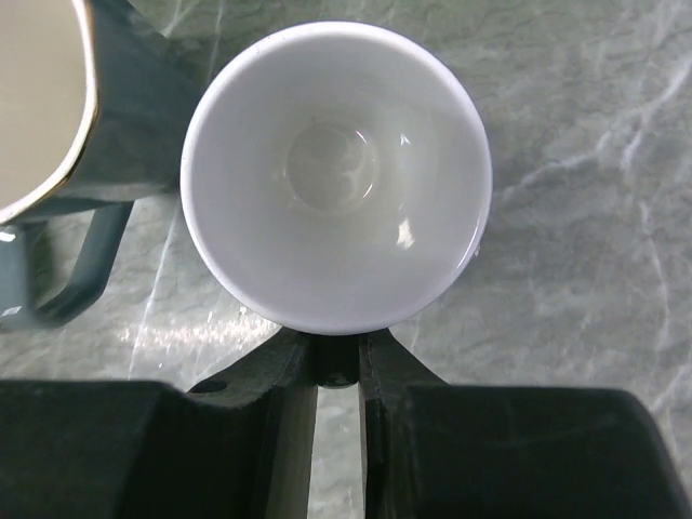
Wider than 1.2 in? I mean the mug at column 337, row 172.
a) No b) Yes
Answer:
b
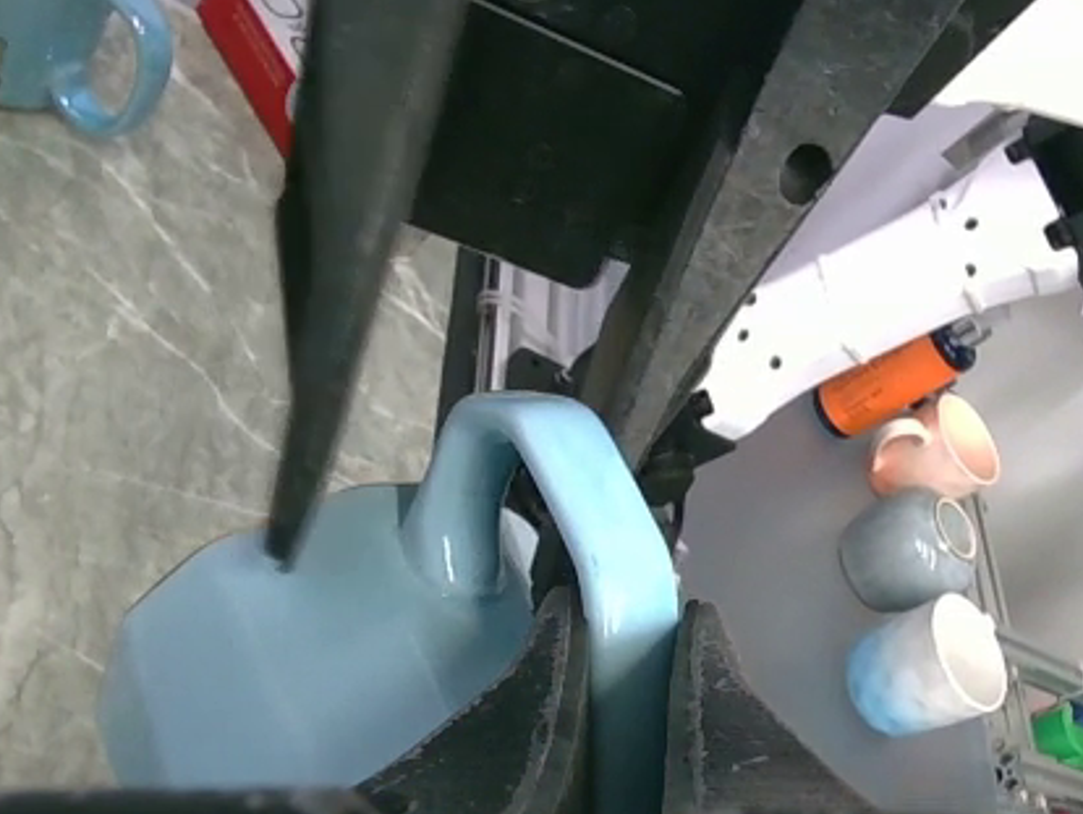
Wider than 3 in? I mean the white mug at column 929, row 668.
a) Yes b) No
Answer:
a
